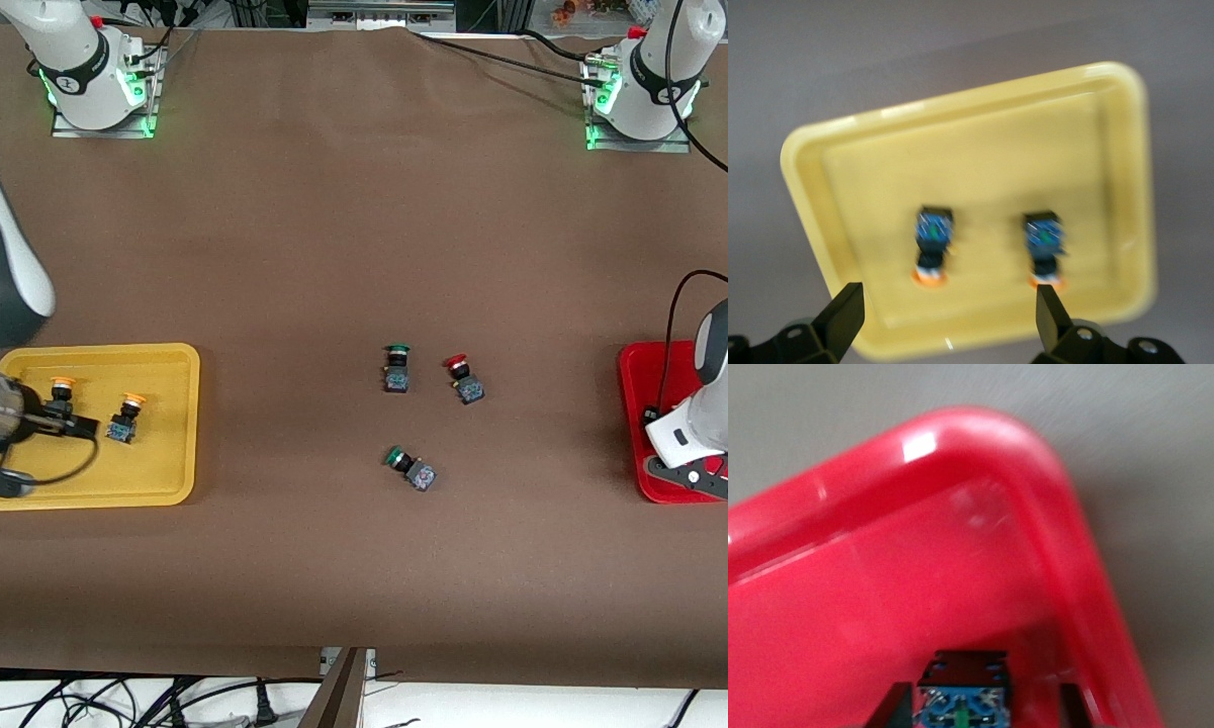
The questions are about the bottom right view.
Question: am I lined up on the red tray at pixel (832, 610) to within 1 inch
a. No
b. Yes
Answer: a

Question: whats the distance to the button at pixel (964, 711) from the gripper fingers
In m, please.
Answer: 0.018 metres.

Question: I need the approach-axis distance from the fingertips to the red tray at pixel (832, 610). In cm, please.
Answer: 1.5 centimetres.

